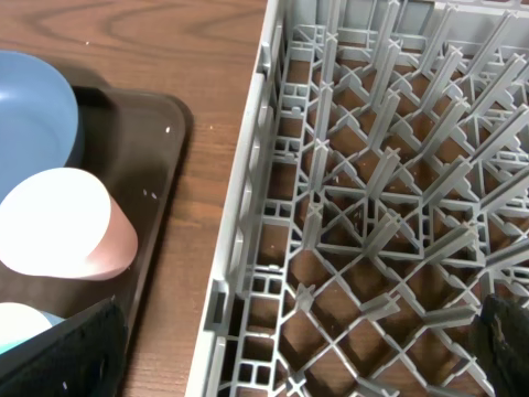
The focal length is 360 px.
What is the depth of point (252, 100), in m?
0.27
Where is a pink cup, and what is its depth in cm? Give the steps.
Pixel: (64, 236)
Opposite edges: (62, 276), (69, 167)
Size in the image = √((69 - 62)² + (276 - 167)²) = 109 px
Physical size ≈ 7.6 cm
Distance = focal length × physical size / size in the image = 360 × 7.6 / 109 = 25.1 cm
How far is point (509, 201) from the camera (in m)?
0.32
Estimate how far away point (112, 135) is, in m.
0.36
